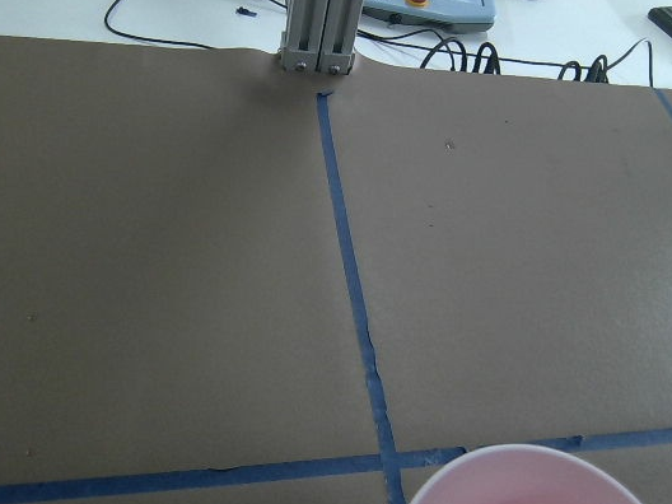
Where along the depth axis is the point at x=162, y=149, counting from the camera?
The point at x=162, y=149 sits about 47.6 cm away.
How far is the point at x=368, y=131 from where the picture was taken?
It's about 53.7 cm away.
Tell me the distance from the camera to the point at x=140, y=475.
Around 32.1 cm.
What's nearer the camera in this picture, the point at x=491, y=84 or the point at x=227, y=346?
The point at x=227, y=346, I think.
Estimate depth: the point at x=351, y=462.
The point at x=351, y=462 sits about 34.5 cm away.
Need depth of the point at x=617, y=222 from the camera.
Its depth is about 52.1 cm.
